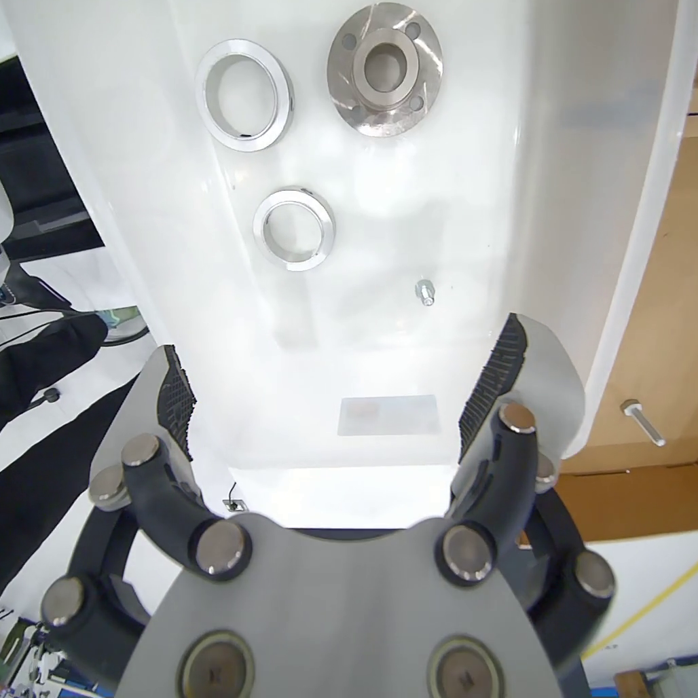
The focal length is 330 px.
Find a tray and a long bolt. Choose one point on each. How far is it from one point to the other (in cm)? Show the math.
Tray: pixel (635, 251), depth ≈ 10.6 cm
Long bolt: pixel (641, 424), depth ≈ 24.7 cm
Gap in the image plane ≈ 17.3 cm
Depth gap = 24.7 - 10.6 = 14.1 cm
Total distance = √(gap in the image plane² + depth gap²) = √(17.3² + 14.1²) = 22.3 cm
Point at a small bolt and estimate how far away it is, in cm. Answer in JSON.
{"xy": [426, 295], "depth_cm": 21.1}
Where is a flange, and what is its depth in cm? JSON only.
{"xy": [383, 68], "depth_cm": 14.5}
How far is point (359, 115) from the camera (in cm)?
16.4
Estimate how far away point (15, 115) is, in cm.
46.2
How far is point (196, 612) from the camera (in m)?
0.049
